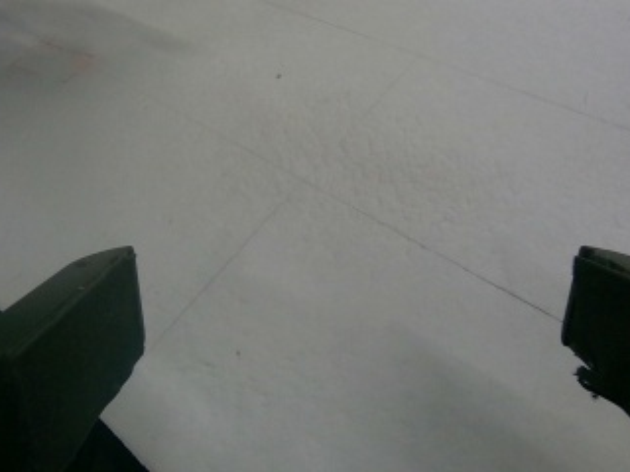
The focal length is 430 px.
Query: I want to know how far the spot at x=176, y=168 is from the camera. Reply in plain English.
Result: 189 millimeters.
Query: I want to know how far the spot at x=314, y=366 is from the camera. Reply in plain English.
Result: 141 millimeters.
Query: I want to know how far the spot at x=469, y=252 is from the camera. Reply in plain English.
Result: 157 millimeters.
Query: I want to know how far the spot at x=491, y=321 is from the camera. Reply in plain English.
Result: 144 millimeters.
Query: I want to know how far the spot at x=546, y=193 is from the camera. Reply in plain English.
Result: 167 millimeters.
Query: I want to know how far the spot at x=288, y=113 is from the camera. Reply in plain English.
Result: 200 millimeters.
